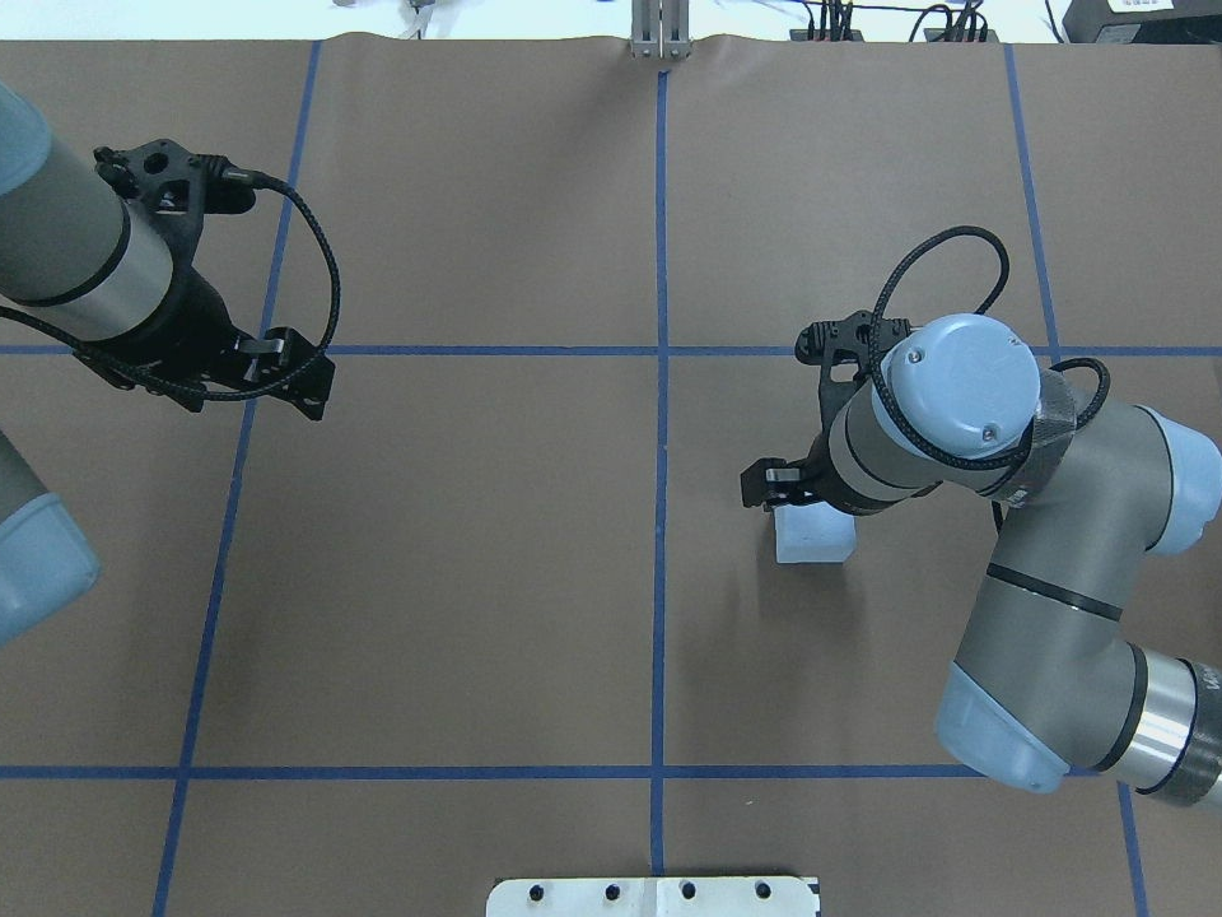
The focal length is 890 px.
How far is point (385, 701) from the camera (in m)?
0.77
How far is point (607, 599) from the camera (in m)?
0.81
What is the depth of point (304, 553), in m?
0.82
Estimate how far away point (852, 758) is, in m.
0.76
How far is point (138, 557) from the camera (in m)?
0.82
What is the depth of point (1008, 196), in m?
0.97
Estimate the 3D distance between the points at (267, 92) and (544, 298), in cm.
42.0
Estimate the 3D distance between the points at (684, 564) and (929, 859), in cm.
32.1
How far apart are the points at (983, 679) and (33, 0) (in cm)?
144.8
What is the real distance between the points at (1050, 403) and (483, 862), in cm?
57.1
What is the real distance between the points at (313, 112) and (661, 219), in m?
0.41
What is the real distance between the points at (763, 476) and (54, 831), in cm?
65.1
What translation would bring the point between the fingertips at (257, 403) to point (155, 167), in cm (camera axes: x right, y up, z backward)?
0.2, 13.1, 12.9
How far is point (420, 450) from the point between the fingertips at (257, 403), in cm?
21.5
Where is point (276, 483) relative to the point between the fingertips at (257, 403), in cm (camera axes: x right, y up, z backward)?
-7.3, -6.4, -19.2
